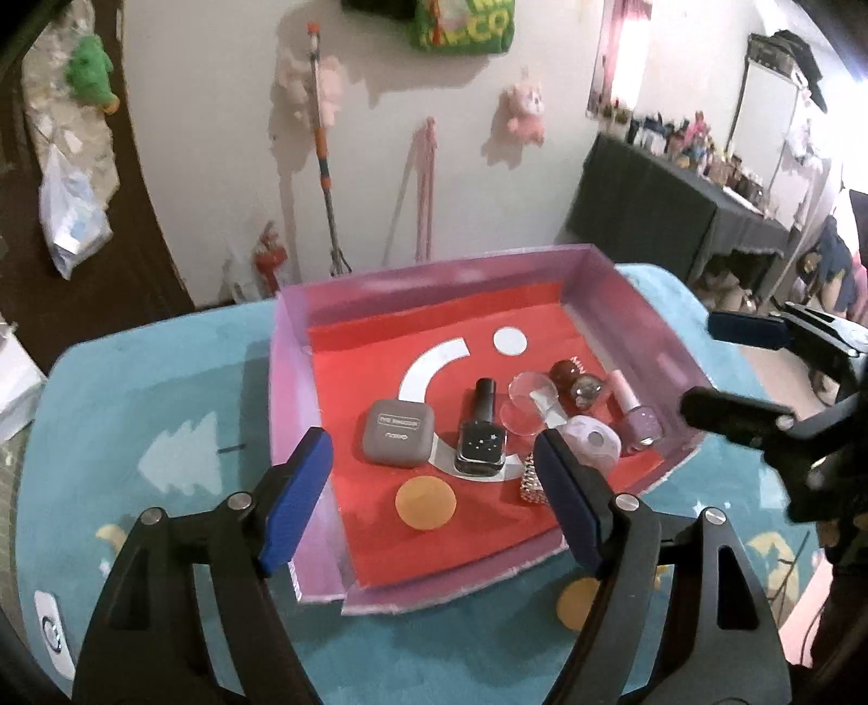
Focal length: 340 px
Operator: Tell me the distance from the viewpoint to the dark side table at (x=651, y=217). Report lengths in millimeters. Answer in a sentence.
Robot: The estimated depth of the dark side table at (x=651, y=217) from the camera is 993mm.
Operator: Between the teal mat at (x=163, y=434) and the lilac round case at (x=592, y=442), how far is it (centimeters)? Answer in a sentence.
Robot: distance from the lilac round case at (x=592, y=442) to the teal mat at (x=163, y=434) is roughly 35.1cm
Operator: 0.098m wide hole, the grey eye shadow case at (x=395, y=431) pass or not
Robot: yep
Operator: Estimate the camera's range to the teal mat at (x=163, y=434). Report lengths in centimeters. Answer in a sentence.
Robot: The teal mat at (x=163, y=434) is at a depth of 21.7cm.
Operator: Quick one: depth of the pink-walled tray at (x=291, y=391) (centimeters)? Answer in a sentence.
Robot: The pink-walled tray at (x=291, y=391) has a depth from the camera of 21.7cm.
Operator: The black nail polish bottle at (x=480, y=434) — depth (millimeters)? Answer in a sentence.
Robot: In camera coordinates, the black nail polish bottle at (x=480, y=434) has a depth of 223mm.
